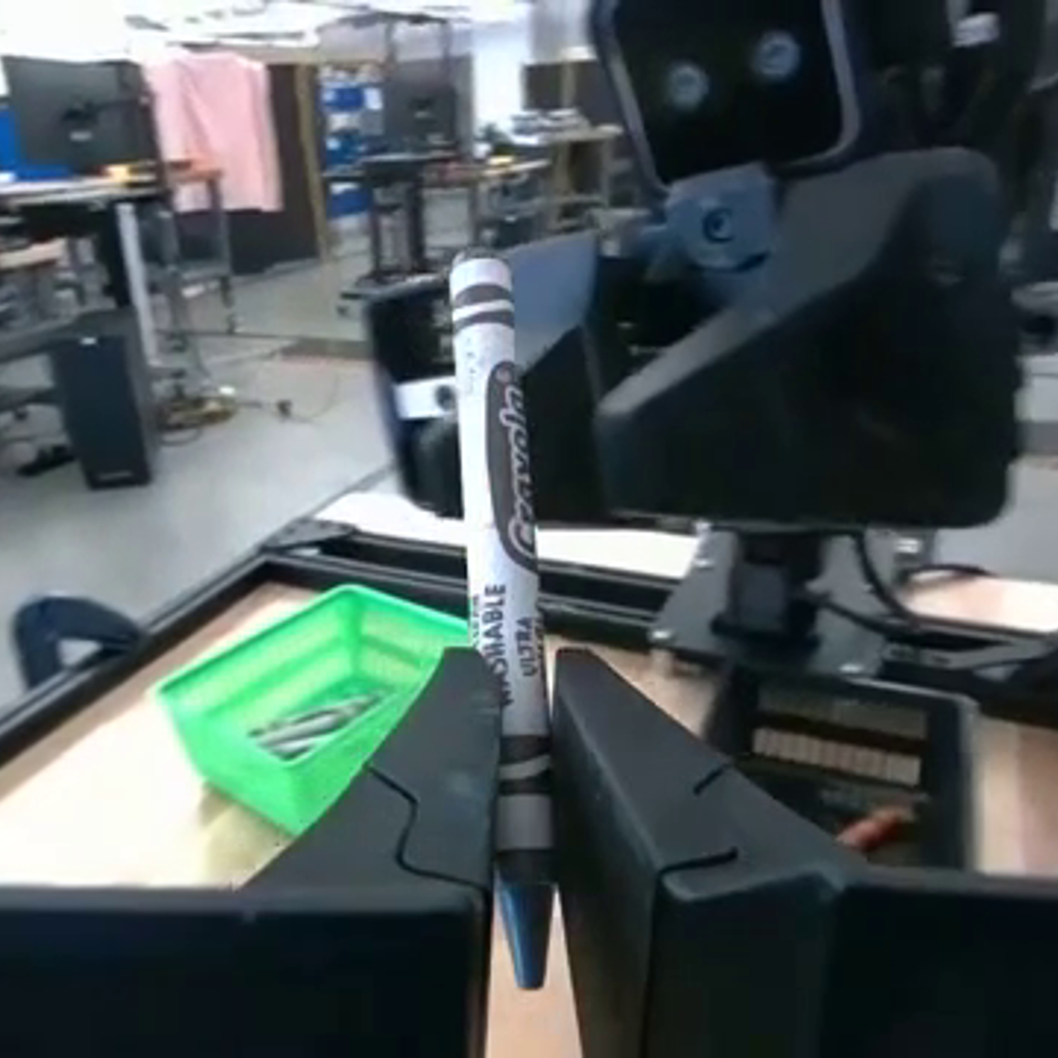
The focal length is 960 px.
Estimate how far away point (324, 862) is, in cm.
6.1
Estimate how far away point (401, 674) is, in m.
0.57
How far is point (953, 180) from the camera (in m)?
0.14
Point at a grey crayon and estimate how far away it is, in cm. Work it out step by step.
Position in the image: (489, 504)
Edges: (476, 257), (534, 987)
Size in the image = √((534 - 476)² + (987 - 257)²) = 732 px
Real size ≈ 8.6 cm
Distance = focal length · real size / size in the image = 960 · 8.6 / 732 = 11.3 cm
